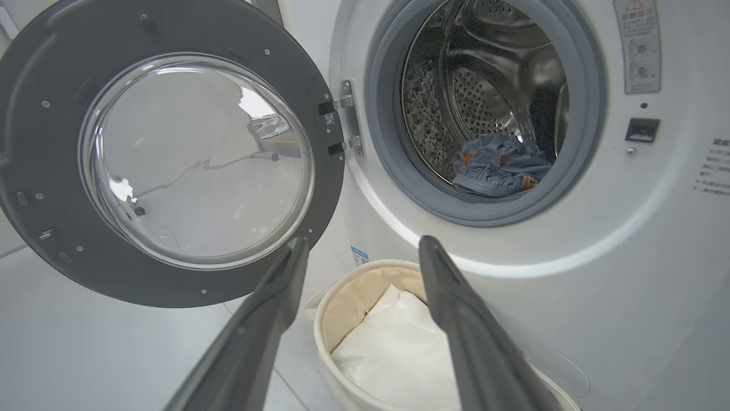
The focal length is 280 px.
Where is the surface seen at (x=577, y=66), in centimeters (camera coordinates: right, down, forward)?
(18.7, -11.8, 23.8)

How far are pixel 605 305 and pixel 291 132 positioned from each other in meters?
0.454

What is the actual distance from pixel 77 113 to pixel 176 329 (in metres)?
0.633

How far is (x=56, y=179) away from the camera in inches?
11.78

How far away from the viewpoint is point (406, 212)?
0.505 meters

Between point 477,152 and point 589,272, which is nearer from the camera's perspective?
point 589,272

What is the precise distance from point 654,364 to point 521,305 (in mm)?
148

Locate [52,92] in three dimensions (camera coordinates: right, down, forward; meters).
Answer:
(-0.327, -0.115, 0.276)

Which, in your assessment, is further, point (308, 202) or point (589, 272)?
point (308, 202)

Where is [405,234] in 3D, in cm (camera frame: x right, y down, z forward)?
(7.7, 6.0, 51.7)

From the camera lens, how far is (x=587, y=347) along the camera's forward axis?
34.7cm

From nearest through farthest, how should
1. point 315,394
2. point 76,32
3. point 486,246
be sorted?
point 76,32 < point 486,246 < point 315,394

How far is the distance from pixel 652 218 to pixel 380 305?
1.345ft

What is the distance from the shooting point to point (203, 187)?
376 mm

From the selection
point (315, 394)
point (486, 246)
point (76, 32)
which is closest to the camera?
point (76, 32)

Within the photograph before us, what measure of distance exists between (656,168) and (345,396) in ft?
1.496

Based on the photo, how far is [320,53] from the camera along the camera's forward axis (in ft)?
1.435

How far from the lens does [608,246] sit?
0.915 ft

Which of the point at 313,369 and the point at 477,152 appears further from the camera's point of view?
the point at 313,369

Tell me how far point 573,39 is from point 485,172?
0.209m

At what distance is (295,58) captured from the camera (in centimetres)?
39.1

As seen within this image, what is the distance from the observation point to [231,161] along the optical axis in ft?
1.257

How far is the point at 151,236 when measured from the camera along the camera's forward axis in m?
0.361
